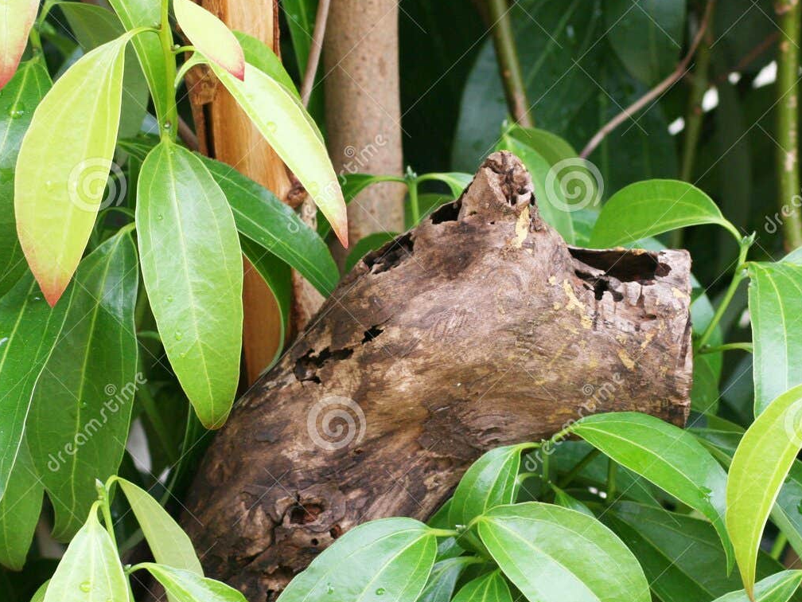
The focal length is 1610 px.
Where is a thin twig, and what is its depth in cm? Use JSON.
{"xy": [655, 88], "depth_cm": 102.5}
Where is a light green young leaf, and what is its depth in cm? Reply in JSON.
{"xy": [192, 276], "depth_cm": 63.6}
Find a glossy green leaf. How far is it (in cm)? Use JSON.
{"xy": [87, 386], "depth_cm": 69.3}
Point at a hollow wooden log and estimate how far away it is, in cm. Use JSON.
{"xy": [426, 390], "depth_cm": 69.3}
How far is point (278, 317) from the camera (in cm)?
76.8
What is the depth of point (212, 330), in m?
0.635
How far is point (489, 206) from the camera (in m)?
0.670
